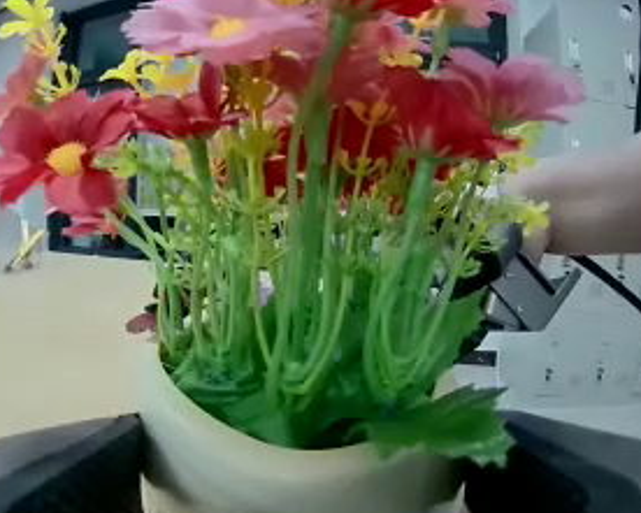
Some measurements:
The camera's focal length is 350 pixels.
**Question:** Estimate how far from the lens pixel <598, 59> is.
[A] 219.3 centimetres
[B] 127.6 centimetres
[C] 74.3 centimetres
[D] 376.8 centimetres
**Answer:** B

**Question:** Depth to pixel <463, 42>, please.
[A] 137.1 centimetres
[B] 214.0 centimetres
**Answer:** B

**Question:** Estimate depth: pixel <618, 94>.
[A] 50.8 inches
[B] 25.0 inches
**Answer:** A

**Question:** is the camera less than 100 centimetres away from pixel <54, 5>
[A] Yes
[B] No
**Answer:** B

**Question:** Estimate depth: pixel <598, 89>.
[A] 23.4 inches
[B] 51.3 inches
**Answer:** B

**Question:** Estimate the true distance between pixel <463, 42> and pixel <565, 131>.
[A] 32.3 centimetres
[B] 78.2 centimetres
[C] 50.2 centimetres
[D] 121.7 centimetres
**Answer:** D

